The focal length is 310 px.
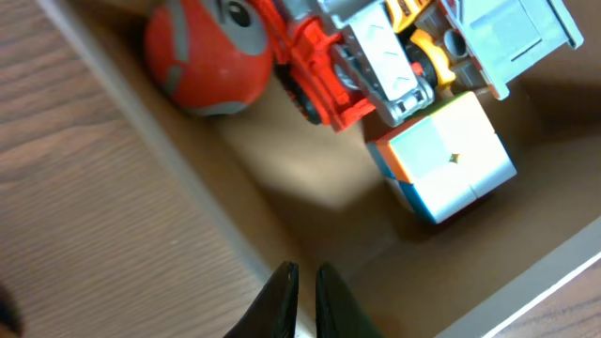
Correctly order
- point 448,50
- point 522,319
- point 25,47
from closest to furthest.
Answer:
point 448,50 < point 25,47 < point 522,319

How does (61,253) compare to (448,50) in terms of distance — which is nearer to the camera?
(448,50)

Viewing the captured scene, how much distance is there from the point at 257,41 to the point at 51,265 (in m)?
0.203

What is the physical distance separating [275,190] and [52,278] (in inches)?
6.36

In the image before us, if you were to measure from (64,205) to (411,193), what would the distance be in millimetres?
218

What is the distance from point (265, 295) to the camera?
0.070 m

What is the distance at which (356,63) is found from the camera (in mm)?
128

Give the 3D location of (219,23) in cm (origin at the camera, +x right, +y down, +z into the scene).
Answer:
(-3.3, -5.8, 12.1)

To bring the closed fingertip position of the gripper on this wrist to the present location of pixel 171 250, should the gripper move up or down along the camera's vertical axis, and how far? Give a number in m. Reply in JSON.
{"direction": "down", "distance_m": 0.020}

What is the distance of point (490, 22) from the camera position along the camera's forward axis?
0.414ft

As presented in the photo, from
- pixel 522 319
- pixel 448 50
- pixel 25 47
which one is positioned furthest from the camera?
pixel 522 319

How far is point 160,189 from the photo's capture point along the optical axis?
7.87 inches

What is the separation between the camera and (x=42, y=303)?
0.202 meters

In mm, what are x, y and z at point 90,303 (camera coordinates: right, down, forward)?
(-143, 90, 203)

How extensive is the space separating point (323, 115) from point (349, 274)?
10.7 cm

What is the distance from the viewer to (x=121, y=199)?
199mm

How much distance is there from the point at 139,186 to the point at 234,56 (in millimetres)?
123

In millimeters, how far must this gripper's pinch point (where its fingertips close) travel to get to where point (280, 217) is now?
100

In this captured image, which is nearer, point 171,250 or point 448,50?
point 448,50

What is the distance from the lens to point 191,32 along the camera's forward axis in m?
0.119

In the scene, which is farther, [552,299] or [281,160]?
[552,299]

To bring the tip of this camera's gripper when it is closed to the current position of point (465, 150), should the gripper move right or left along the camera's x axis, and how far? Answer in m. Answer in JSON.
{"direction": "right", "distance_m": 0.080}

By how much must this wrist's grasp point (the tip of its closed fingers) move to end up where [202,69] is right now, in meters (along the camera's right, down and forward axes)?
(-0.040, -0.074, 0.027)

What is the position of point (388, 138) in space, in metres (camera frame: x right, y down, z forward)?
(0.042, -0.016, 0.151)

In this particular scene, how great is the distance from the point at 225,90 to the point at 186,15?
0.032 metres

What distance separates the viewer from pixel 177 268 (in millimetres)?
204

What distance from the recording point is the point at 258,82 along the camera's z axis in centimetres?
13.4
